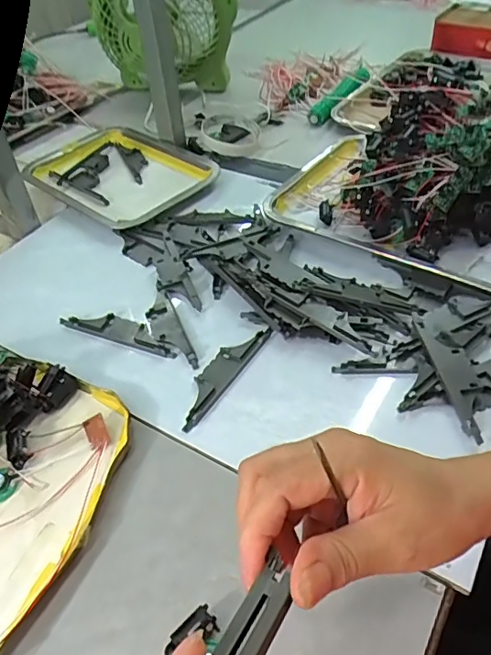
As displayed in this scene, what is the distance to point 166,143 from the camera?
0.788 metres

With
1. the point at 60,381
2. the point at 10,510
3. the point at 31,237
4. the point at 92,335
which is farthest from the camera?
the point at 31,237

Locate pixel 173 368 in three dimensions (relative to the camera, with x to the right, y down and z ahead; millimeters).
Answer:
(-69, 39, 497)

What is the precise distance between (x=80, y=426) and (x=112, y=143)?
0.537 m

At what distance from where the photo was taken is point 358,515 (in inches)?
9.02

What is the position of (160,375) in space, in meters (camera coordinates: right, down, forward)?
(-0.080, 0.045, 0.492)

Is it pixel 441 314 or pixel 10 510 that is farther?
pixel 441 314

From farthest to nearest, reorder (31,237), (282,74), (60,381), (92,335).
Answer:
(282,74) > (31,237) > (92,335) > (60,381)

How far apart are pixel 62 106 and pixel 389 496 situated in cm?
88.9

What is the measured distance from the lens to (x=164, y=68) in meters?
0.720

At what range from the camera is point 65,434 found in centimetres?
44.6

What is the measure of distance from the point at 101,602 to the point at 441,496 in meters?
0.251

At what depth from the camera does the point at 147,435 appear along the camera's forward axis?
45.0 cm

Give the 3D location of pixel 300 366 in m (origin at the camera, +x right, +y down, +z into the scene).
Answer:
(0.051, 0.037, 0.489)

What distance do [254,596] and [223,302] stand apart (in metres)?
0.382

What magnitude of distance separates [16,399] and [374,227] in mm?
404

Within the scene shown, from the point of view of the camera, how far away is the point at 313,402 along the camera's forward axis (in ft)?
1.514

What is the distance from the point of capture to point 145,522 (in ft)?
1.299

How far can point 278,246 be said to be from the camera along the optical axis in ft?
2.013

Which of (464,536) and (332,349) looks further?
(332,349)

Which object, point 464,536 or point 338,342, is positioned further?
point 338,342

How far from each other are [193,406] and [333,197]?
354 mm

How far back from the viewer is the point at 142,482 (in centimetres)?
42.1
